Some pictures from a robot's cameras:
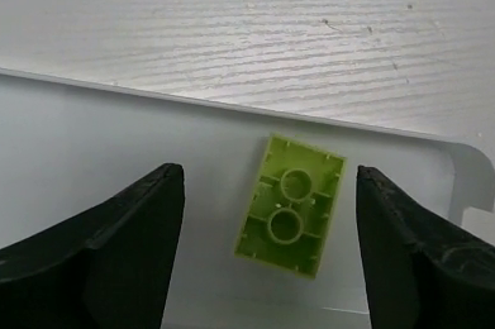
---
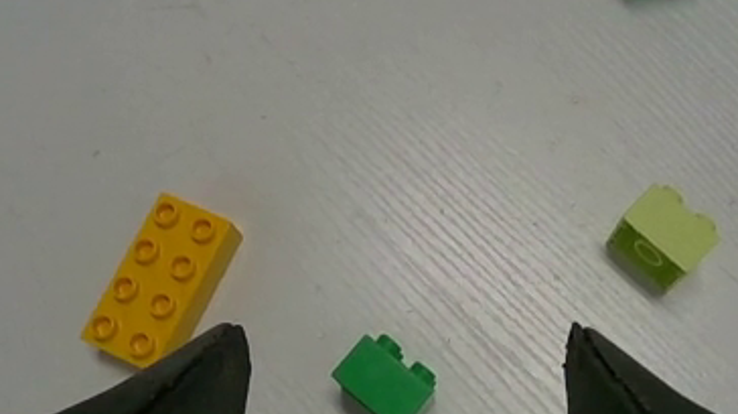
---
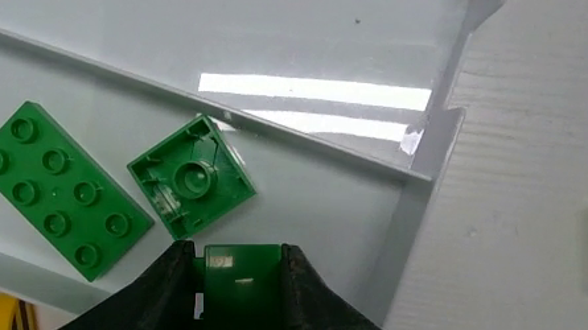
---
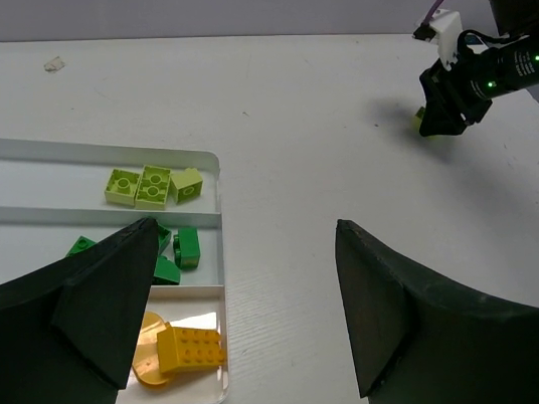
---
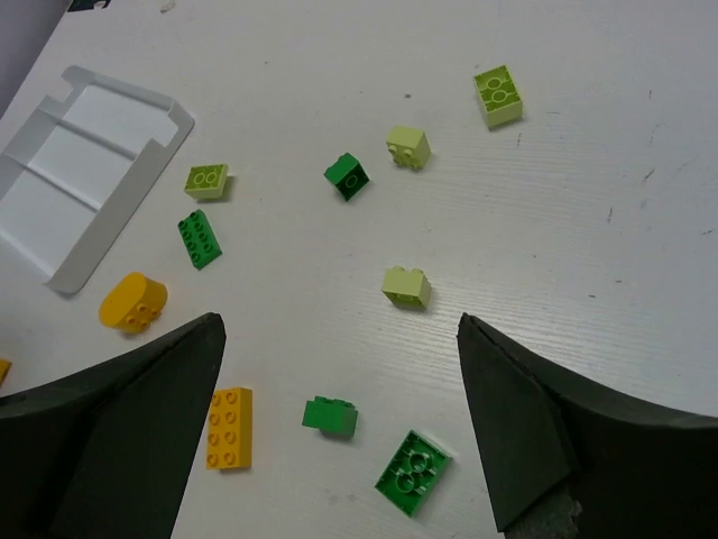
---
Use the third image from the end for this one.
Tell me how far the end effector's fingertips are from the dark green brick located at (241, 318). approx. 2 centimetres
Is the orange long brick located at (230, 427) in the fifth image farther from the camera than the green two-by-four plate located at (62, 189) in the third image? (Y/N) Y
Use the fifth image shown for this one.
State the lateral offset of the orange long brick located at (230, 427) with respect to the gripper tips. left by 10 centimetres
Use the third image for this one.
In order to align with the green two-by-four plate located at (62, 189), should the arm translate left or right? left
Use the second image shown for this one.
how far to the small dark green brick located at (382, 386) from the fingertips approx. 13 centimetres
